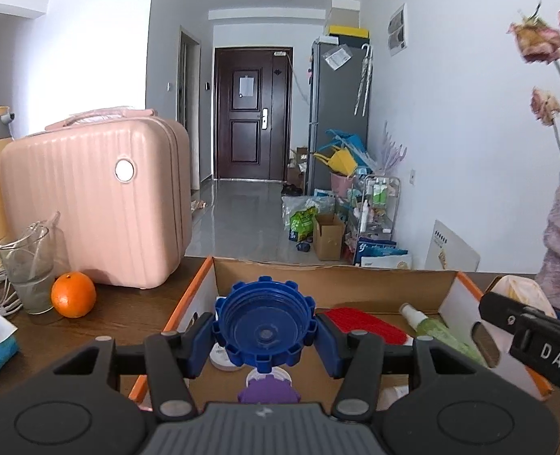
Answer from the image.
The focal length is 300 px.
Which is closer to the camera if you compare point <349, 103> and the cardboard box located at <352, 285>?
cardboard box located at <352, 285>

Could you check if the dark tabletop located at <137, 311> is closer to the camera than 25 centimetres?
No.

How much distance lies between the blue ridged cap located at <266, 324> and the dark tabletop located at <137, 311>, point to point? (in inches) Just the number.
11.1

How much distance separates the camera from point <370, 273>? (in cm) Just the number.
35.9

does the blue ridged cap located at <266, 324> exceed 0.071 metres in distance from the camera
Yes.

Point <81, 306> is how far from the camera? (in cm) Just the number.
31.1

